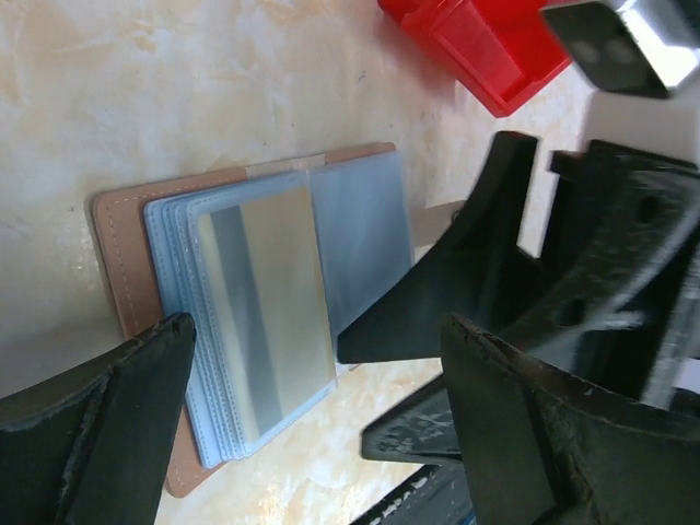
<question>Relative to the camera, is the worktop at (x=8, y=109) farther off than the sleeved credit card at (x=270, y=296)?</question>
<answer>No</answer>
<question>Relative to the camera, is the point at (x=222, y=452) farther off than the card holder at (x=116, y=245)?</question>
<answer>Yes</answer>
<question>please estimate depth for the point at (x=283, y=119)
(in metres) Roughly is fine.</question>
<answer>Approx. 0.19m</answer>
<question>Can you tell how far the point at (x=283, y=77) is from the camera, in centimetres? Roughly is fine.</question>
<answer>Approx. 19cm</answer>
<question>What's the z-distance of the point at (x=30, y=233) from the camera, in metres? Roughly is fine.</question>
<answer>Approx. 0.12m</answer>
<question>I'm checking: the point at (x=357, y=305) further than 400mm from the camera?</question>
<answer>No</answer>
